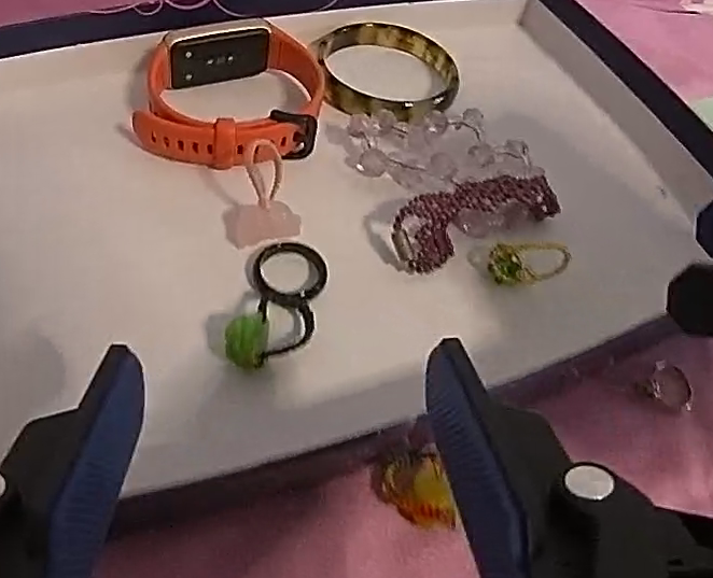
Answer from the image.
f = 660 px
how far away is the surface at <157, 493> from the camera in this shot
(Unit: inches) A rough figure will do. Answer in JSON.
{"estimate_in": 5}
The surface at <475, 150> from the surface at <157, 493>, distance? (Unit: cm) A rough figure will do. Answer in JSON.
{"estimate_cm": 17}
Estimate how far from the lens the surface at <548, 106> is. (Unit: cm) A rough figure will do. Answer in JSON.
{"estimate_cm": 28}
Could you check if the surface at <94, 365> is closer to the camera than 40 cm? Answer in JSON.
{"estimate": true}
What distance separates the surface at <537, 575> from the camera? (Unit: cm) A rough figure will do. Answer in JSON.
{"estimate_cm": 7}
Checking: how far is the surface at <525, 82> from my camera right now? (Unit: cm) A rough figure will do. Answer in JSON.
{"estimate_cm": 28}
